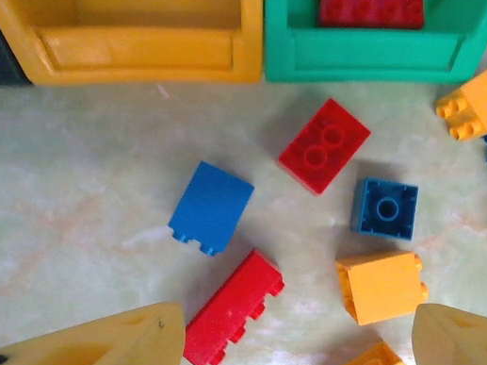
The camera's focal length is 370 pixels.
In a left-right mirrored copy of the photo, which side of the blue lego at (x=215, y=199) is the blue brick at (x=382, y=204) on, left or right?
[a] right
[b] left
b
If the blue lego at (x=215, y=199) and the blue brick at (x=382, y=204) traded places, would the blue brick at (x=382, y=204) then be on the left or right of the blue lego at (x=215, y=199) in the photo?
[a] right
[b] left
b
